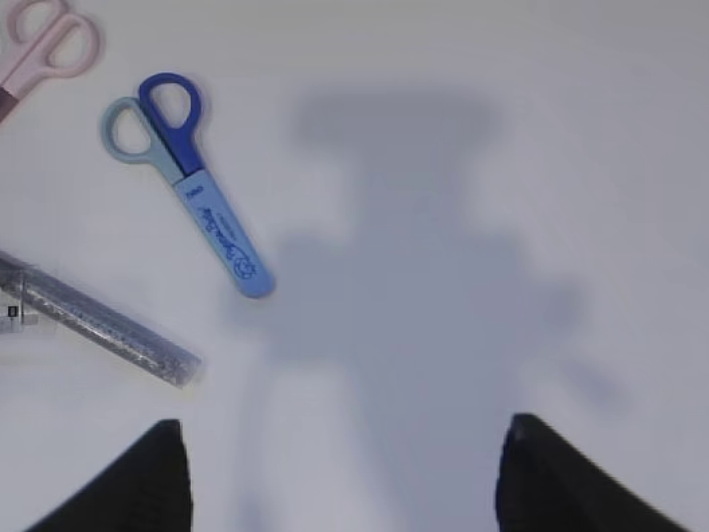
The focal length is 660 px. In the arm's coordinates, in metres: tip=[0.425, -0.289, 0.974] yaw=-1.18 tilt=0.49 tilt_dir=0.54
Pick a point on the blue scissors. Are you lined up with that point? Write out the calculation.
Blue scissors: at (190, 182)
Going straight down, the gripper lands at: (365, 375)
Gap right in the picture ~ -0.084 m
Gap up in the picture ~ 0.094 m
Picture right, in the arm's axes = (cos(yaw), sin(yaw)) = (cos(-1.18), sin(-1.18)) = (0.381, -0.925)
Picture up, in the arm's axes = (-sin(yaw), cos(yaw)) = (0.925, 0.381)
Move = gap right * picture right + gap up * picture up = -0.084 * (0.381, -0.925) + 0.094 * (0.925, 0.381) = (0.055, 0.114) m
Target = tip + move = (0.425, -0.289) + (0.055, 0.114) = (0.480, -0.175) m
Distance to move = sqrt(0.055**2 + 0.114**2) = 0.127 m
Lined up (within 0.02 m)? 0.127 >= 0.02, so no
